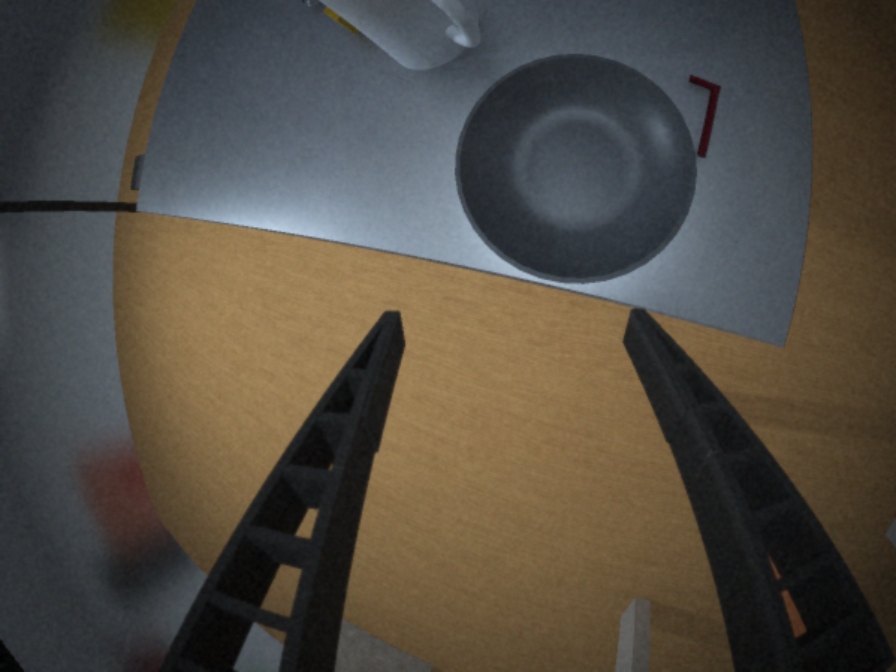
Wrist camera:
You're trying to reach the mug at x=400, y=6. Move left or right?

left

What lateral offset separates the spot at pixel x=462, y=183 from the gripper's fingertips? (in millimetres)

23 mm left

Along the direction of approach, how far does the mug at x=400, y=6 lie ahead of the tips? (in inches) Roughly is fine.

5 in

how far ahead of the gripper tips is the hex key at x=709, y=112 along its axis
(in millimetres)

106 mm

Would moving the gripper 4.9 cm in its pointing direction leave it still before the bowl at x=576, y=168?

yep

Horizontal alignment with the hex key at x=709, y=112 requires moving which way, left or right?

right

